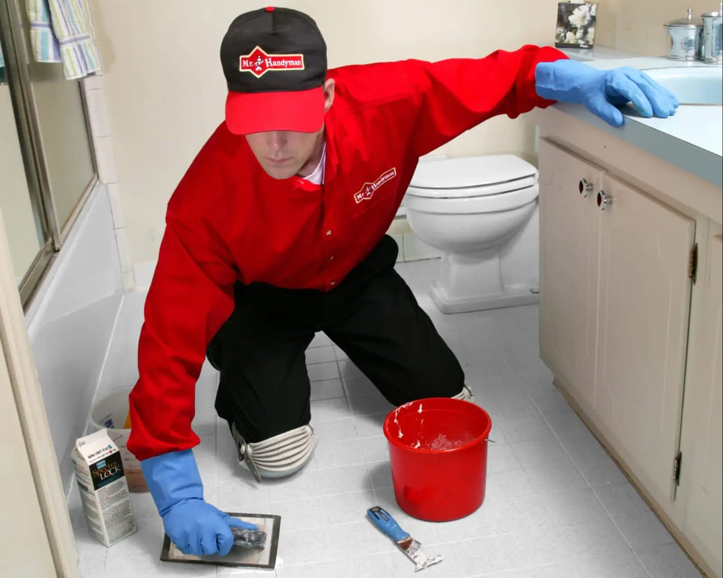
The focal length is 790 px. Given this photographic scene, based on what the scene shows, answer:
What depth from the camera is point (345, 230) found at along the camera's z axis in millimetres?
1582

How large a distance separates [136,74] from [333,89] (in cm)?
138

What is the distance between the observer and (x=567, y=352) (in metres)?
1.75

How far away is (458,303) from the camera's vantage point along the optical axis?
2.46 metres

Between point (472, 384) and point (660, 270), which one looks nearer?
point (660, 270)

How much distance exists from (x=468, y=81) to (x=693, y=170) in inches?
24.8

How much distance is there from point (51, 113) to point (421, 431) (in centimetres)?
145

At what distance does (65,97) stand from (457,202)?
1.25 metres

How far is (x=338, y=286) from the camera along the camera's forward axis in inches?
71.2

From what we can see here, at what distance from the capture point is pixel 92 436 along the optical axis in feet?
4.97

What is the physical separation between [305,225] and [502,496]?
690 millimetres

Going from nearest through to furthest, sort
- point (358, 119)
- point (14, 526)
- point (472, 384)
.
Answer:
point (14, 526), point (358, 119), point (472, 384)

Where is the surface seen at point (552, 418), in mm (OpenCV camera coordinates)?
(456, 310, 1879)

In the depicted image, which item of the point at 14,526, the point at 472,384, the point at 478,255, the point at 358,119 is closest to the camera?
the point at 14,526

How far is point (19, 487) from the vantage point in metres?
1.21

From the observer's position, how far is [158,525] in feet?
5.32

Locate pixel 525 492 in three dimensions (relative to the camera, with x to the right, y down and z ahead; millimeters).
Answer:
(340, 423, 1634)

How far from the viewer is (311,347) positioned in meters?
2.34

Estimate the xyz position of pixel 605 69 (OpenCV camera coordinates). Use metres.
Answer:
(0.50, -0.45, 1.62)

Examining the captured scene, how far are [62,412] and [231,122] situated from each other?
0.86 meters

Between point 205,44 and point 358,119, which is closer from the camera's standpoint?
point 358,119

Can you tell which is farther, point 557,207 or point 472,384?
point 472,384

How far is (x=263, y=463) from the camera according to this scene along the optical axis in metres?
1.72
